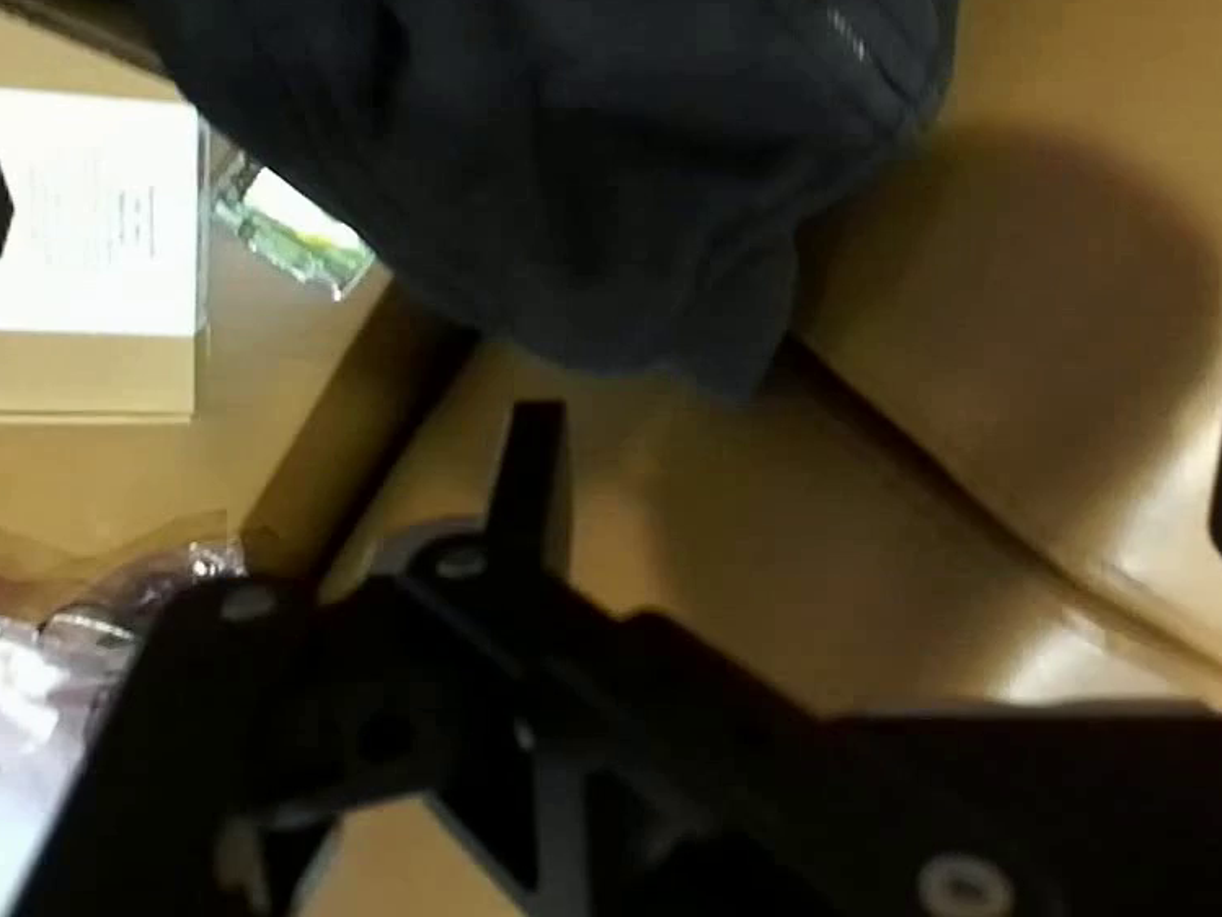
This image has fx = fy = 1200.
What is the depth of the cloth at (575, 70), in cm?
42.3
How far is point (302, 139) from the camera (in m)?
0.427
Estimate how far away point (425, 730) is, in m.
0.115
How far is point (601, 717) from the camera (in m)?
0.088
